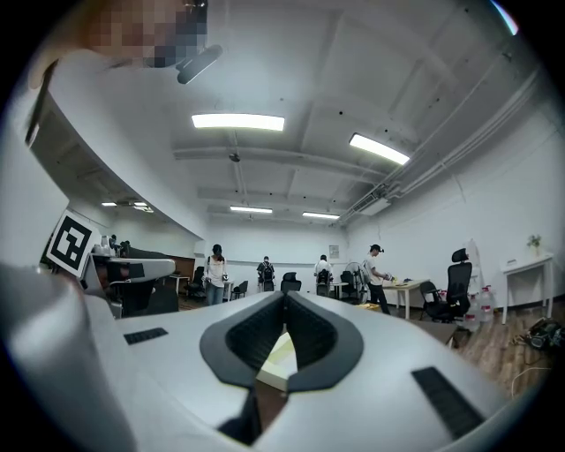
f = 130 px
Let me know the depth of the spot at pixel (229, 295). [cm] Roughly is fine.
I'd say 396 centimetres.
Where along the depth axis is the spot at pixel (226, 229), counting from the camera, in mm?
About 4963 millimetres from the camera.
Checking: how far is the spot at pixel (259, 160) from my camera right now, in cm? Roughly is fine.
Somewhere near 271 centimetres.
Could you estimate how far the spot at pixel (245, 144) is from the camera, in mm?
It's about 2618 millimetres away.
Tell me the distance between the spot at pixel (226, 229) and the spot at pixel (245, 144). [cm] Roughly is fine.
roughly 337 centimetres
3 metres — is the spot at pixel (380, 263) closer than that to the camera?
no
